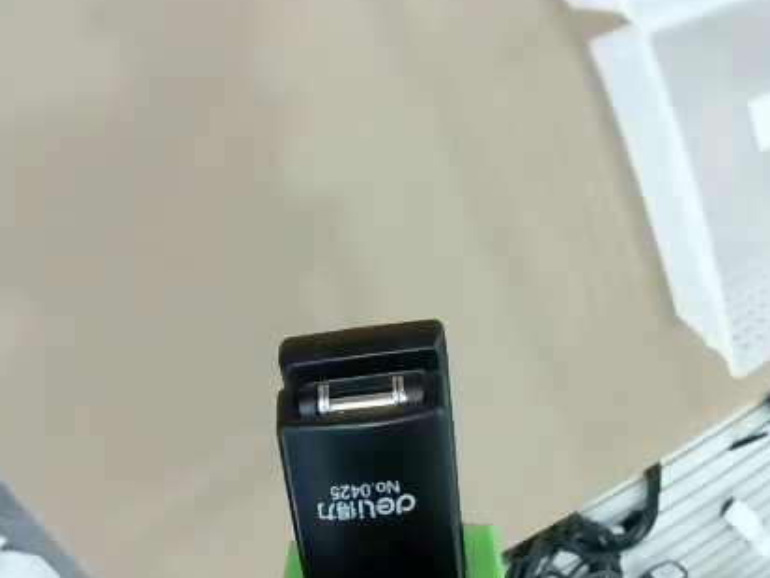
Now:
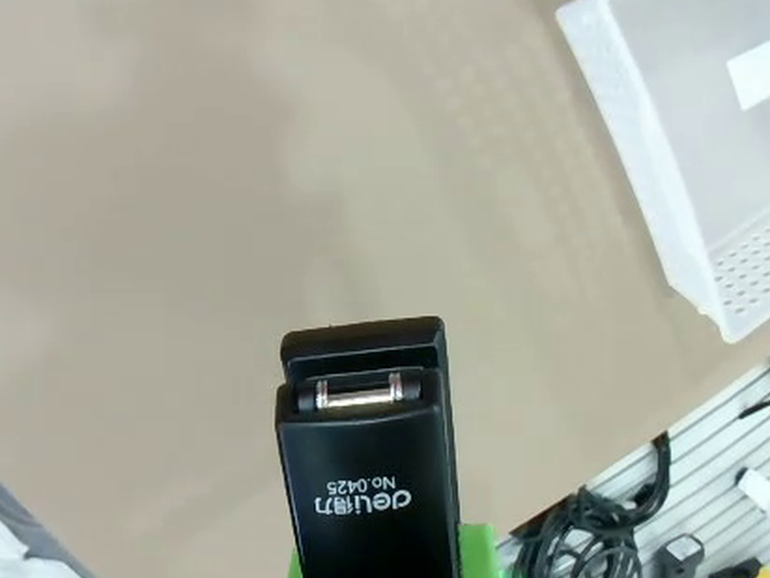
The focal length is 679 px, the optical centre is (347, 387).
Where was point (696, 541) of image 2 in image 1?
[680, 568]
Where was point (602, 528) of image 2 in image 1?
[590, 551]
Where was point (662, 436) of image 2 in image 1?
[655, 466]
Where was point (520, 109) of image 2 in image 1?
[547, 135]
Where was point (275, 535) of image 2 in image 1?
[274, 544]
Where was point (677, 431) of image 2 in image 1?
[669, 460]
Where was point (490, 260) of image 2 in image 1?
[507, 283]
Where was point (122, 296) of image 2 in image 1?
[138, 296]
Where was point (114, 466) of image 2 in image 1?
[117, 467]
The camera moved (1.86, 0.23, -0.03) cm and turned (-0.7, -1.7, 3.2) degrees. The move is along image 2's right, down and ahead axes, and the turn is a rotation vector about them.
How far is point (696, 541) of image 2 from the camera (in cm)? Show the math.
In image 1: (680, 568)
Lens distortion: too large to triangulate
Depth by eye ~ 68.9 cm
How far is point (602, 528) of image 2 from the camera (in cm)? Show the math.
In image 1: (590, 551)
Lens distortion: too large to triangulate
Depth by eye ~ 64.8 cm
